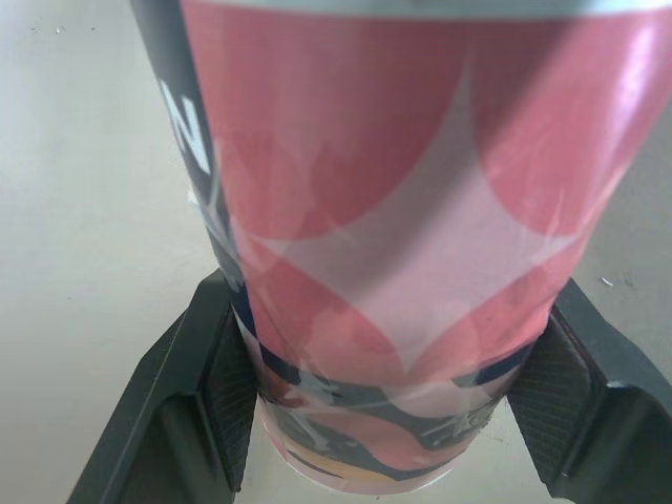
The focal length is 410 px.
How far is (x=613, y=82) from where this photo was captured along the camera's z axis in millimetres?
47

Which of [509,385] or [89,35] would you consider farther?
[89,35]

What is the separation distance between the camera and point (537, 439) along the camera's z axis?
0.226 ft

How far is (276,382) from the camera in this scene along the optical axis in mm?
66

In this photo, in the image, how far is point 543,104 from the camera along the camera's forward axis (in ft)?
0.15

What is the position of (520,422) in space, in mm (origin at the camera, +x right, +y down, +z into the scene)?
(32, 31, 73)

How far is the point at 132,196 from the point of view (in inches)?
5.16

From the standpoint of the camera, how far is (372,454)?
0.225ft

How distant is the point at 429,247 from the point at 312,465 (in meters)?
0.05

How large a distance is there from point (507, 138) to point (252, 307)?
0.04 m

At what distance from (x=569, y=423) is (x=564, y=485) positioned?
1.2cm

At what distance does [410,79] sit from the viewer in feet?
0.14

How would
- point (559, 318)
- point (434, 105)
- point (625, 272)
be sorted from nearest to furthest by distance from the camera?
point (434, 105) < point (559, 318) < point (625, 272)

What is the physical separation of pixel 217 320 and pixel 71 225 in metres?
0.09

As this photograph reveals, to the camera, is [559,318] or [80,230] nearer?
[559,318]

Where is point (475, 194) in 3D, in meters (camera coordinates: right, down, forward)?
(0.017, -0.007, 0.051)

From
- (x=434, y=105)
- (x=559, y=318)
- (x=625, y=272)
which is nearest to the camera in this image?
(x=434, y=105)

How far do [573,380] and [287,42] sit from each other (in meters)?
0.06

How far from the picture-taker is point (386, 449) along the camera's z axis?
0.222ft

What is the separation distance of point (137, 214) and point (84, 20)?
0.270 feet

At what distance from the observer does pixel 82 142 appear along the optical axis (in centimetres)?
13.7

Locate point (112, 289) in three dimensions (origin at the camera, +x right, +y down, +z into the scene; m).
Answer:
(-0.067, 0.011, 0.122)
